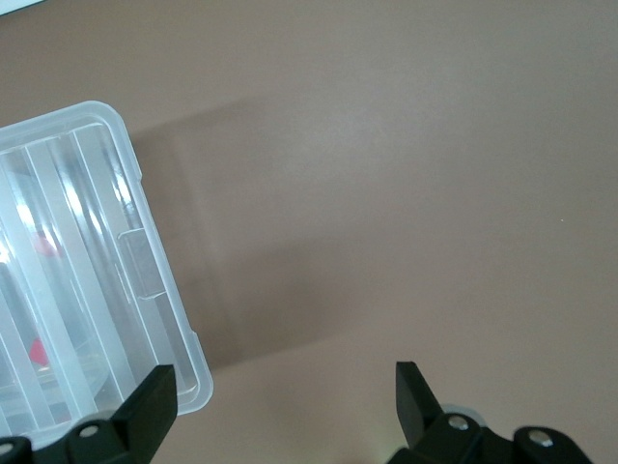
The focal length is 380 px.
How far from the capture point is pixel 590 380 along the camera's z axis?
25.69 inches

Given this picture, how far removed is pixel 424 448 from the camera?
3.80 inches

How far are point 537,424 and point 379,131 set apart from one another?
0.592 m

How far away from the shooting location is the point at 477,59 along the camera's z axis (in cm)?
58.0

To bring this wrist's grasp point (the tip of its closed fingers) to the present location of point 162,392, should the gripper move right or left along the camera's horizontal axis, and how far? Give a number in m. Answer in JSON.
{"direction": "left", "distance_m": 0.044}

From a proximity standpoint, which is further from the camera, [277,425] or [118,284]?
[277,425]

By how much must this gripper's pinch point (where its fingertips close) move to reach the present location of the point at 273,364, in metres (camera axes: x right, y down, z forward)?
(-0.055, 0.171, 0.492)

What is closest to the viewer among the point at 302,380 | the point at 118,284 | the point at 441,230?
the point at 118,284

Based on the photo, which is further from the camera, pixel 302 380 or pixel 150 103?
pixel 302 380

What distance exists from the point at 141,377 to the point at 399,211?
0.491m

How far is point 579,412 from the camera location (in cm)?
66.1

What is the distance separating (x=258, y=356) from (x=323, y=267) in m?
0.196

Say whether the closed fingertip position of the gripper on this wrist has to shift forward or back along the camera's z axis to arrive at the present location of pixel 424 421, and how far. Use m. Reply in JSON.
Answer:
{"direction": "back", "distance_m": 0.051}

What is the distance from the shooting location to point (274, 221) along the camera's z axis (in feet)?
2.035

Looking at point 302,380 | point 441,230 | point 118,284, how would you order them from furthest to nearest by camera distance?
point 302,380 → point 441,230 → point 118,284

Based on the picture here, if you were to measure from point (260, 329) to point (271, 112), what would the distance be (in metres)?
0.363

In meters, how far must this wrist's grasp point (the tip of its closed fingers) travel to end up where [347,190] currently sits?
0.471

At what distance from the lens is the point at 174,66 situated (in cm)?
58.7

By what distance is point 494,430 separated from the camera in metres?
0.668

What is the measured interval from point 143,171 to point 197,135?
0.108 metres

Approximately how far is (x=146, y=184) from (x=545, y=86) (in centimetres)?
66.0

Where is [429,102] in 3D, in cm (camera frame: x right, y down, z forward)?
(18.7, -20.7, 59.1)

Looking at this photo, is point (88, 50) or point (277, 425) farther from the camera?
point (277, 425)

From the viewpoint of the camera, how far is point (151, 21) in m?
0.579

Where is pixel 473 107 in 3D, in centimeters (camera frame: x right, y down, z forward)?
(25.8, -20.0, 59.1)

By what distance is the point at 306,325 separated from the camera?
0.645 meters

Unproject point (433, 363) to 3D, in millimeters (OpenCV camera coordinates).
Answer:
(213, 228, 651)
